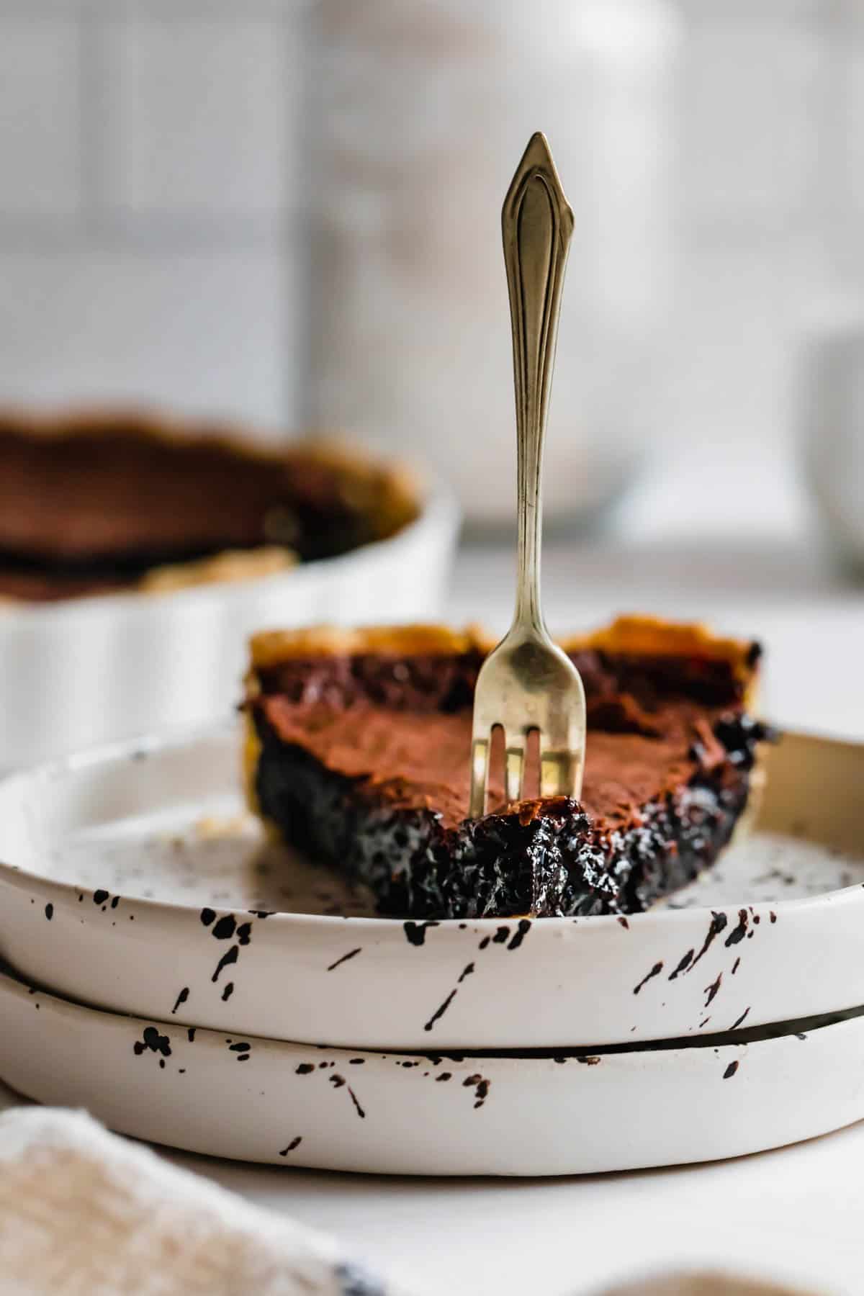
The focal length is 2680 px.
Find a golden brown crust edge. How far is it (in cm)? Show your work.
Location: (476, 638)
Edges: (250, 641), (752, 646)
Apparent size = √((752 − 250)² + (646 − 641)²) = 502 px
Physical size ≈ 11.6 cm
Distance = focal length × physical size ÷ apparent size = 2680 × 11.6 ÷ 502 = 61.9 cm
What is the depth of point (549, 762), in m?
0.519
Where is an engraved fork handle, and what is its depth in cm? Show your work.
Location: (533, 341)
Edges: (528, 633), (536, 135)
Apparent size = √((536 − 528)² + (633 − 135)²) = 498 px
Physical size ≈ 9.2 cm
Distance = focal length × physical size ÷ apparent size = 2680 × 9.2 ÷ 498 = 49.5 cm
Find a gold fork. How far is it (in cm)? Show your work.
Location: (528, 646)
Edges: (522, 796), (538, 132)
Apparent size = √((538 − 522)² + (796 − 132)²) = 664 px
Physical size ≈ 12.6 cm
Distance = focal length × physical size ÷ apparent size = 2680 × 12.6 ÷ 664 = 50.9 cm
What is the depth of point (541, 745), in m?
0.518
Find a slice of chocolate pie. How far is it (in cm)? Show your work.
Location: (412, 769)
Edges: (249, 761), (750, 777)
Apparent size = √((750 − 249)² + (777 − 761)²) = 501 px
Physical size ≈ 10.6 cm
Distance = focal length × physical size ÷ apparent size = 2680 × 10.6 ÷ 501 = 56.7 cm
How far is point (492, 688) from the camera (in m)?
0.519
